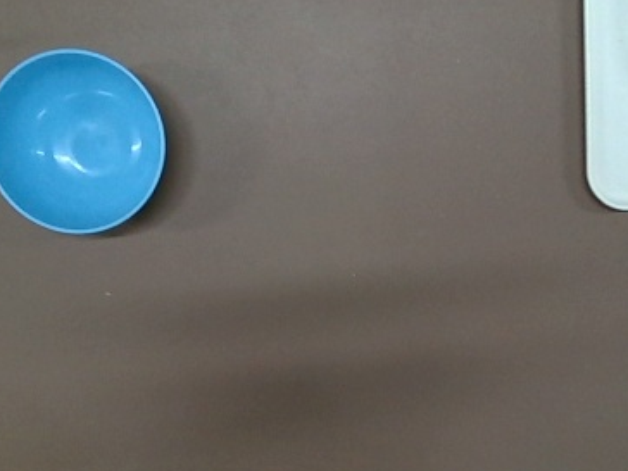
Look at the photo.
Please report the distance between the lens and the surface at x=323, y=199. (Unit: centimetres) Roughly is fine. From the viewpoint of this photo, the surface at x=323, y=199 is 55 cm away.
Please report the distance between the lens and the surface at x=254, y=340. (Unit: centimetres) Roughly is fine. From the viewpoint of this photo, the surface at x=254, y=340 is 56 cm away.
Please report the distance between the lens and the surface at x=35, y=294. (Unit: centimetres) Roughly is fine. From the viewpoint of this photo, the surface at x=35, y=294 is 56 cm away.
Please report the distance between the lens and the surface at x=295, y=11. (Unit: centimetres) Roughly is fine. From the viewpoint of this photo, the surface at x=295, y=11 is 53 cm away.
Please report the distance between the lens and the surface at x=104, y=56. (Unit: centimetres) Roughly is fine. From the viewpoint of this photo, the surface at x=104, y=56 is 53 cm away.
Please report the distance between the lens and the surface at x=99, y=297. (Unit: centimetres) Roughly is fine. From the viewpoint of this photo, the surface at x=99, y=297 is 56 cm away.
